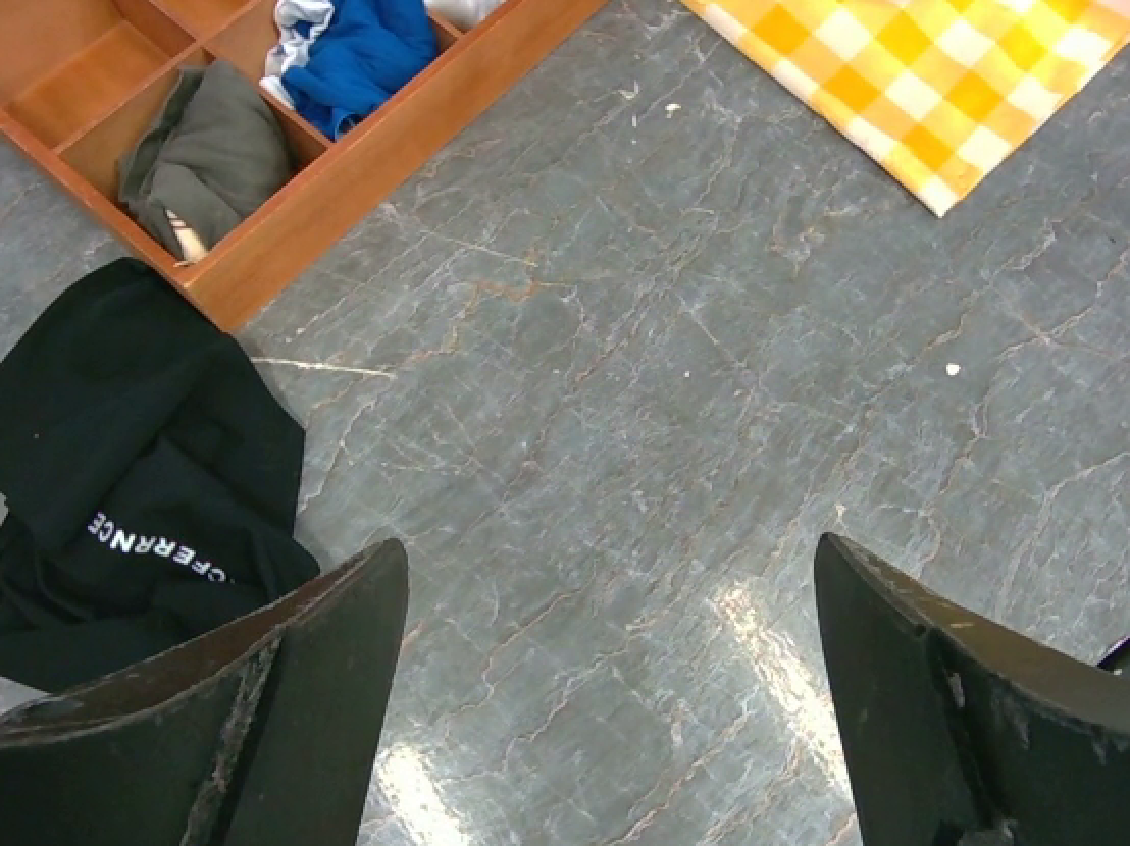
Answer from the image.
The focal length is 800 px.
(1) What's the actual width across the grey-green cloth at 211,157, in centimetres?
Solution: approximately 7.5 centimetres
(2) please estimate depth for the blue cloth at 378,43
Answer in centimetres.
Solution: approximately 36.6 centimetres
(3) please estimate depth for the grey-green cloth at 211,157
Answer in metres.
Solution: approximately 0.347 metres
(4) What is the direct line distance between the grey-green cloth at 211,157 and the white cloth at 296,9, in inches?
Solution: approximately 3.5 inches
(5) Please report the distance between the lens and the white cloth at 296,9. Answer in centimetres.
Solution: approximately 37.4 centimetres
